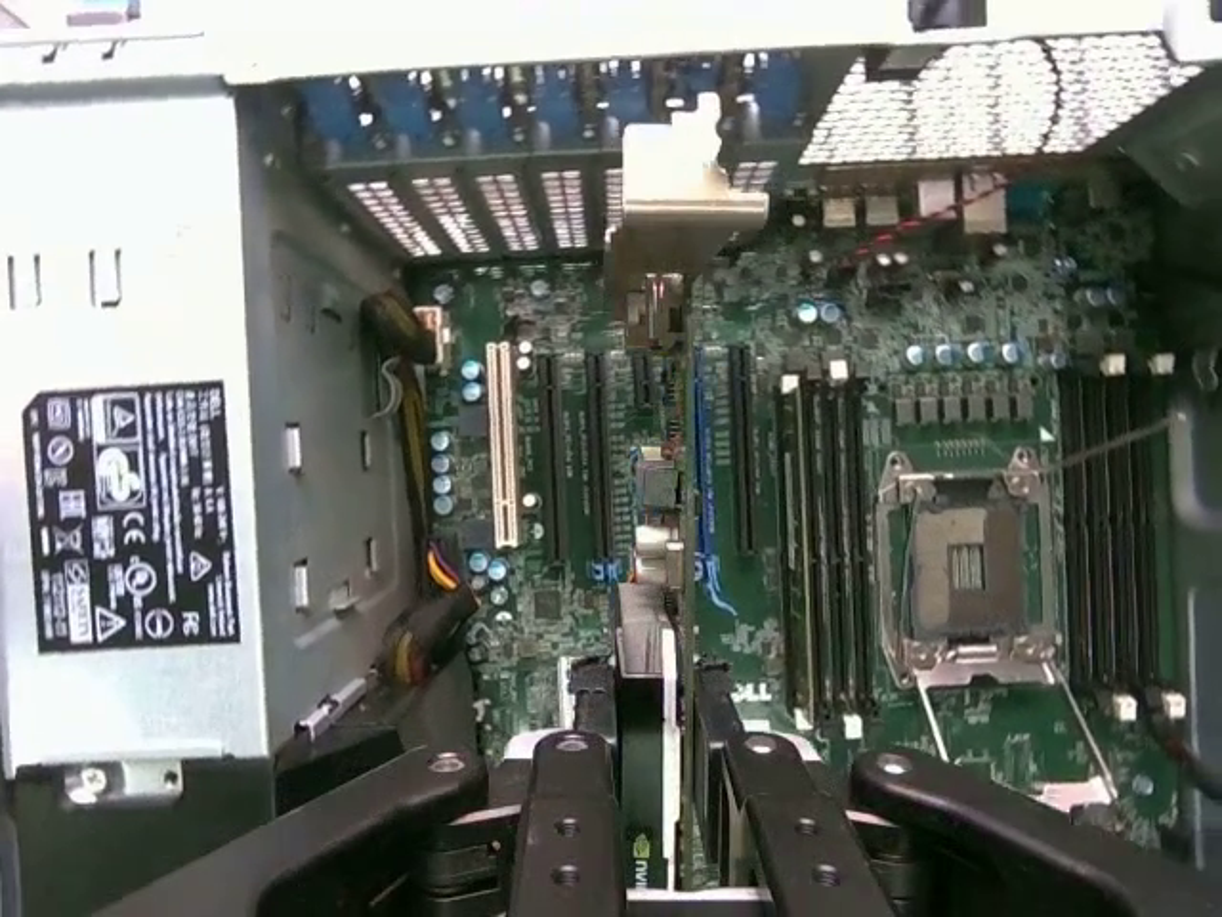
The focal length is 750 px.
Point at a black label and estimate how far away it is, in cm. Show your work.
Location: (130, 514)
Edges: (122, 386), (139, 647)
Apparent size = √((139 - 122)² + (647 - 386)²) = 262 px
Actual size ≈ 6.4 cm
Depth = focal length · actual size / apparent size = 750 · 6.4 / 262 = 18.3 cm
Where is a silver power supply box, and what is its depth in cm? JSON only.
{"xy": [113, 249], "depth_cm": 18.1}
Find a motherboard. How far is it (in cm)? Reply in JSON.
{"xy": [955, 342], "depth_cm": 32.2}
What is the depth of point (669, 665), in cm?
13.7
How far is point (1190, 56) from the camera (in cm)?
19.0
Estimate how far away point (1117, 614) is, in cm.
31.9
